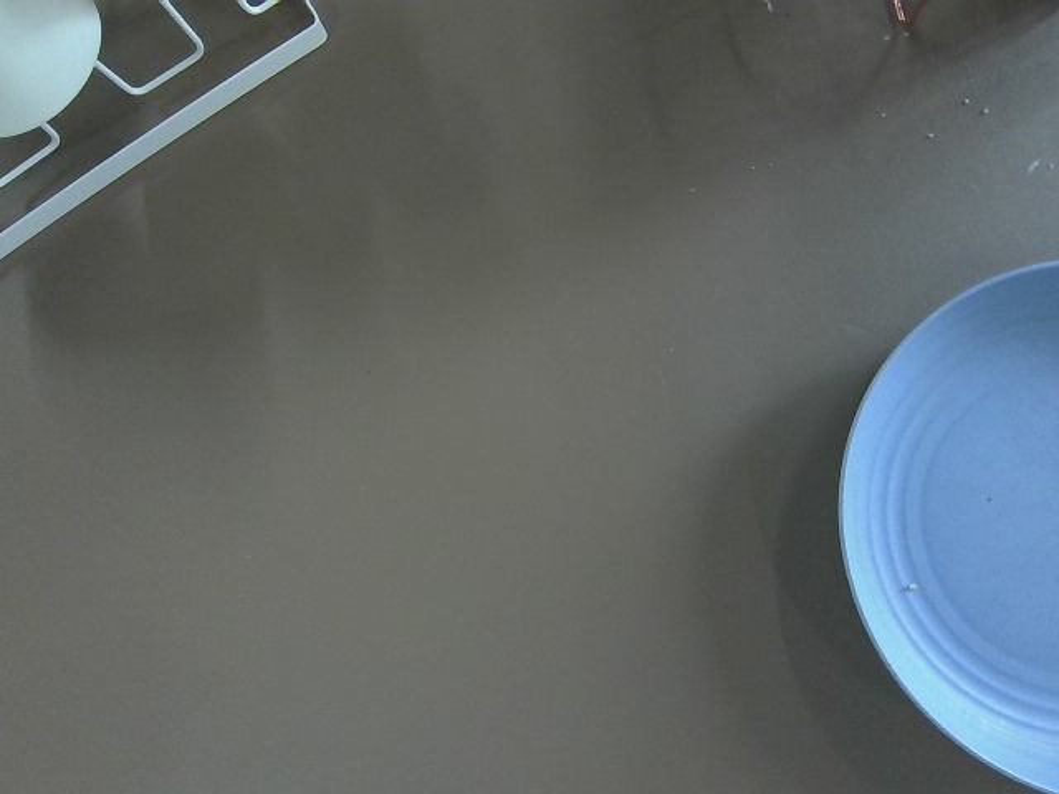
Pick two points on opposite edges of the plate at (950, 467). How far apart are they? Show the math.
Real size: about 18.1 cm
Edge pixels: (949, 301), (949, 735)
Apparent size = 735 - 301 = 434 px
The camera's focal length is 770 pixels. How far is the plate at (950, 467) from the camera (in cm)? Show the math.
Distance from the camera = focal length * real size / apparent size = 770 * 18.1 / 434 = 32.1 cm
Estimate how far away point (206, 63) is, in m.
0.40
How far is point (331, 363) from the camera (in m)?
0.38
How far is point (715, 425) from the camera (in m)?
0.36
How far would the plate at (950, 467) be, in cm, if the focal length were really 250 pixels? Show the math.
Distance from the camera = focal length * real size / apparent size = 250 * 18.1 / 434 = 10.4 cm
